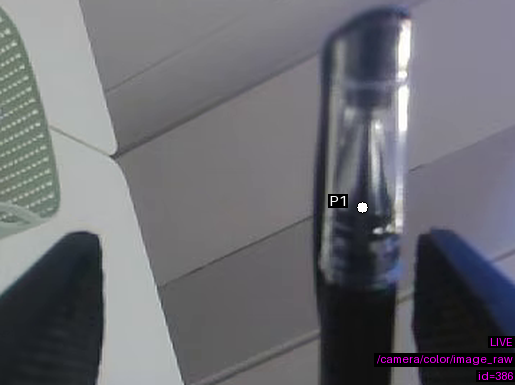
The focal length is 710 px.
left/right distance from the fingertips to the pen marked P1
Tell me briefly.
1.2 centimetres right, roughly.

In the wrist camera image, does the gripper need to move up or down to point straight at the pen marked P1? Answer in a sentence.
I'd say up.

